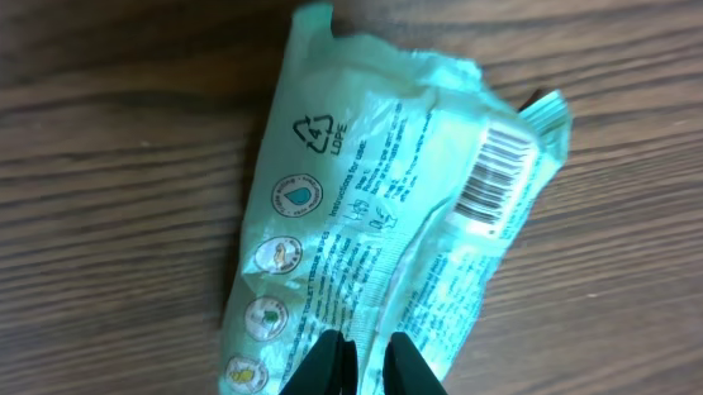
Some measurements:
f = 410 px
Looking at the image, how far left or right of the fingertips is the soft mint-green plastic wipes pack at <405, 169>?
Best guess: 0.01 metres to the right.
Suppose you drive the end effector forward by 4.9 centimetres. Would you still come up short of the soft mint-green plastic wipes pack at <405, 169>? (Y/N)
N
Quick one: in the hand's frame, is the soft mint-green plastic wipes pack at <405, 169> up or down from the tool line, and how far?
It's 0.04 metres up.
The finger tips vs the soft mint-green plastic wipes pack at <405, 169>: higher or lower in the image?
The finger tips are lower in the image.
